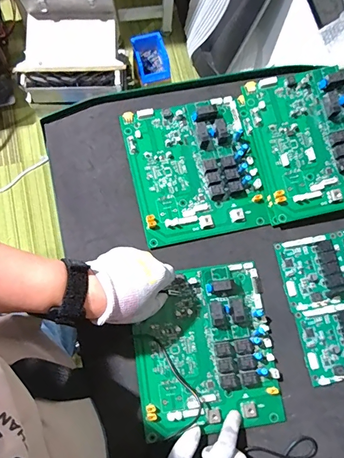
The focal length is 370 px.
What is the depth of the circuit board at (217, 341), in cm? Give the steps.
Opposite edges: (192, 268), (216, 433)
Actual span ≈ 20.8 cm
Span in the image = √((216 - 192)² + (433 - 268)²) = 167 px
Depth = focal length · actual span / span in the image = 370 · 20.8 / 167 = 46.1 cm
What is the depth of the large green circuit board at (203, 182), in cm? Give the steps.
Opposite edges: (184, 104), (212, 236)
Actual span ≈ 18.9 cm
Span in the image = √((212 - 184)² + (236 - 104)²) = 135 px
Depth = focal length · actual span / span in the image = 370 · 18.9 / 135 = 51.8 cm
